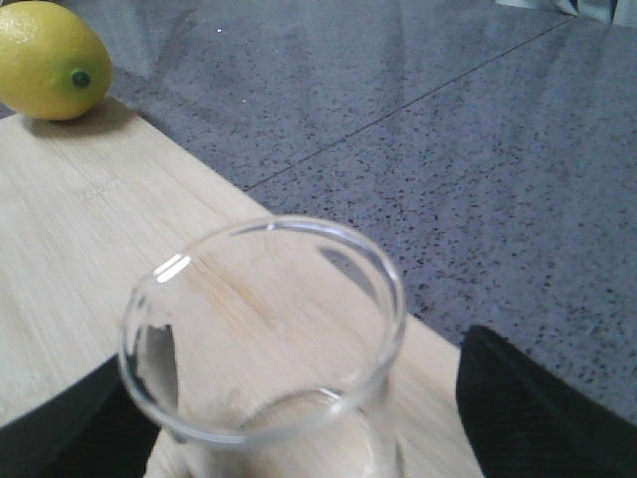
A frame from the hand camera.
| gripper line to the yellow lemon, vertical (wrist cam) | Up 6.3cm. |
